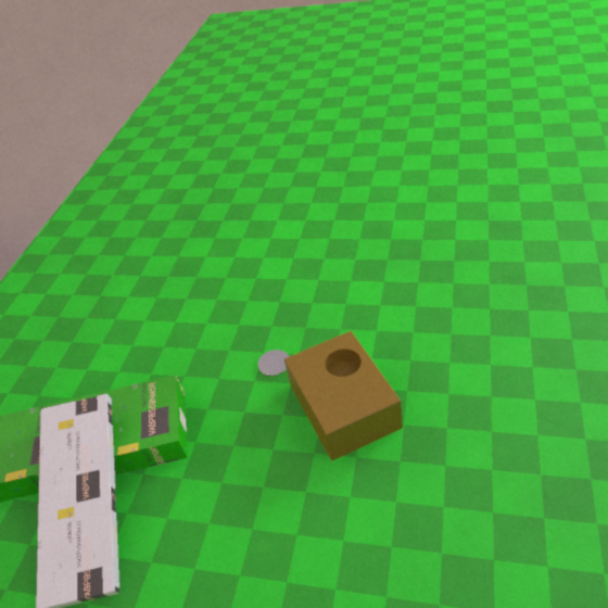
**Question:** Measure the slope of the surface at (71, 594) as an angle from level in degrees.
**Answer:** 16

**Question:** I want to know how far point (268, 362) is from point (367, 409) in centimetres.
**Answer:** 9.7

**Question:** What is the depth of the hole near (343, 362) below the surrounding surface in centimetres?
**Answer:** 1.2

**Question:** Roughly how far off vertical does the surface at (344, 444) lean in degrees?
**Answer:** 0

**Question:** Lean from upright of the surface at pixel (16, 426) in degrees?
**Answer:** 90

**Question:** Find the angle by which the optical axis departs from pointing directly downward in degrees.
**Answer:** 47

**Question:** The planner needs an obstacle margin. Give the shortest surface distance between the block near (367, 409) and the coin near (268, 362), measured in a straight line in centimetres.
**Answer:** 1.3

